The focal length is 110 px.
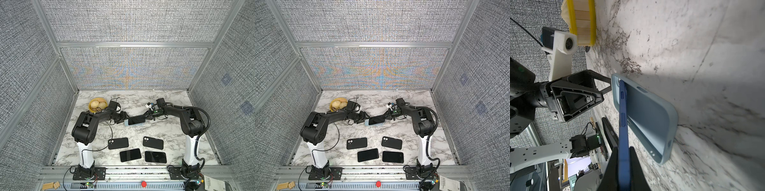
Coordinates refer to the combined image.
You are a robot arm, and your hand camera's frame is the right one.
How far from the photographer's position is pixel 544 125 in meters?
0.659

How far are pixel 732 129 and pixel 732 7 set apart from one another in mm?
65

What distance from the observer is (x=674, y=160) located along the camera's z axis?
0.398 ft

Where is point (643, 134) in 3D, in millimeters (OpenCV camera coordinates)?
(6, 53, 159)

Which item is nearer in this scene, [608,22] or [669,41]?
[669,41]

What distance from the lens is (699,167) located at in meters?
0.099

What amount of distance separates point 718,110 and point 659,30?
0.080m

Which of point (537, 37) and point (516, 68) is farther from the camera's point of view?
point (537, 37)

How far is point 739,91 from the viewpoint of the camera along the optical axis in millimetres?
67

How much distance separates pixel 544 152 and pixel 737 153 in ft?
1.805

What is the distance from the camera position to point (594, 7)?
25.9 cm

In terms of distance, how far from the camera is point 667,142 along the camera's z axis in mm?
111

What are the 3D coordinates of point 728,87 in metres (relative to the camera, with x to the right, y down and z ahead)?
(0.054, -0.005, 0.071)

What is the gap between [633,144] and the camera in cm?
20.6

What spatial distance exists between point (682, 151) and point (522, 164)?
0.516 metres

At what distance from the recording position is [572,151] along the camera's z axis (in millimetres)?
444

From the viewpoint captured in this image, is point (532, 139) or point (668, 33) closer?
point (668, 33)
